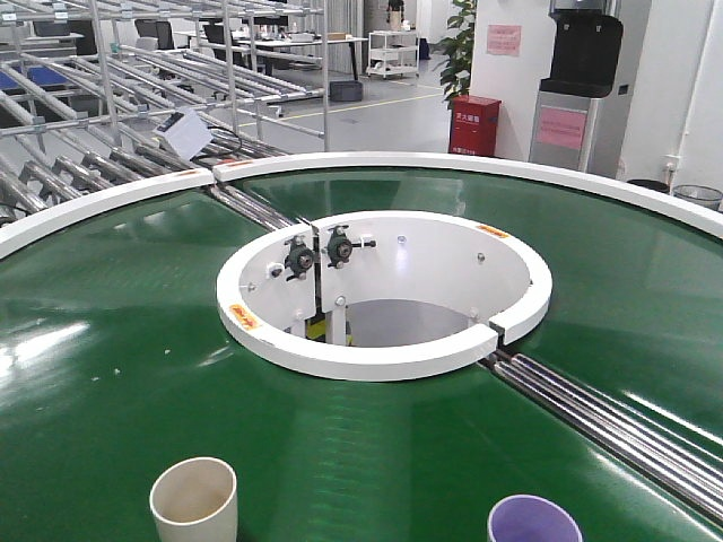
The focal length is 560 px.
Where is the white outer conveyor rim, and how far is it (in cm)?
(16, 228), 125.0 cm
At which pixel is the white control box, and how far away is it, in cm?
(184, 134), 203.4 cm
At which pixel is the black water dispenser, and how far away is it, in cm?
(583, 114), 329.8 cm
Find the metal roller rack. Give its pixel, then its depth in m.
(106, 96), 2.330 m
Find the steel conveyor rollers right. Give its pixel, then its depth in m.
(627, 436), 0.737 m
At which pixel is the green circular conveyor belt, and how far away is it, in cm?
(120, 363), 88.2 cm
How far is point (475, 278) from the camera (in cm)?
128.3
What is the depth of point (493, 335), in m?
0.873
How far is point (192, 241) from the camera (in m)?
1.281
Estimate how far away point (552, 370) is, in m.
0.872
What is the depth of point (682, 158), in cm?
328.4
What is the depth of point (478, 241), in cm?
124.5
